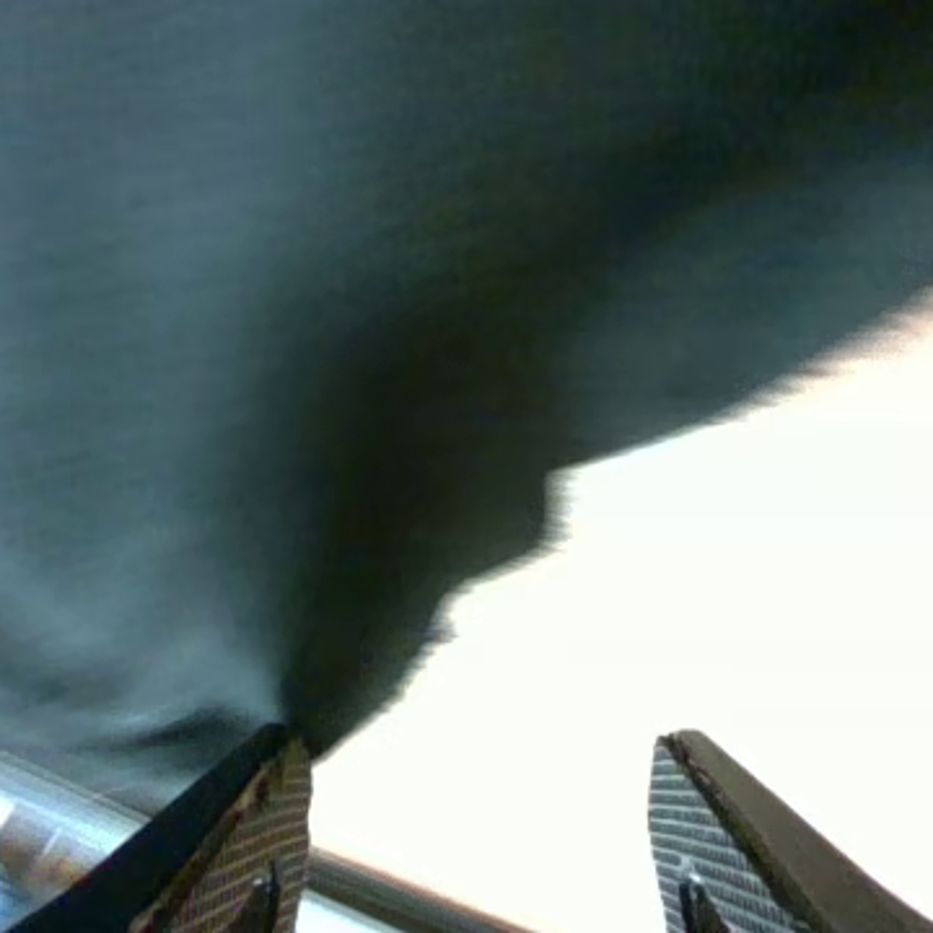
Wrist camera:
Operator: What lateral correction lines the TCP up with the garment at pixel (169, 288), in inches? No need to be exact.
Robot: It comes to 2 in left.
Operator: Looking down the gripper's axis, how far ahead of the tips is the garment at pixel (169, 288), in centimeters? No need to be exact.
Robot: Estimated 7 cm.
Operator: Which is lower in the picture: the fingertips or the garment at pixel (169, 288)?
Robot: The fingertips are lower in the picture.
